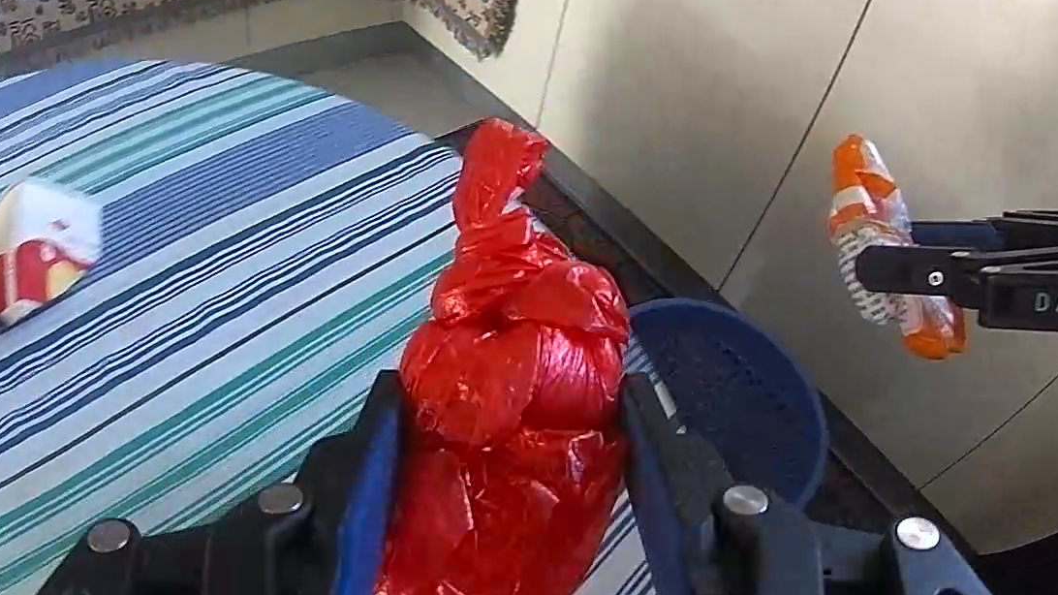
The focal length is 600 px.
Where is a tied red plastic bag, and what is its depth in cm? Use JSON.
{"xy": [513, 447], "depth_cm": 9.9}
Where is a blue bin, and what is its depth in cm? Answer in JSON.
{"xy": [739, 390], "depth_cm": 57.4}
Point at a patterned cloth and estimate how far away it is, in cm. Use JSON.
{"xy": [281, 233], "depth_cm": 26.7}
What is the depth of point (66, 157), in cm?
27.5
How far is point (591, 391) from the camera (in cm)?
10.7
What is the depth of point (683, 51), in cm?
67.4
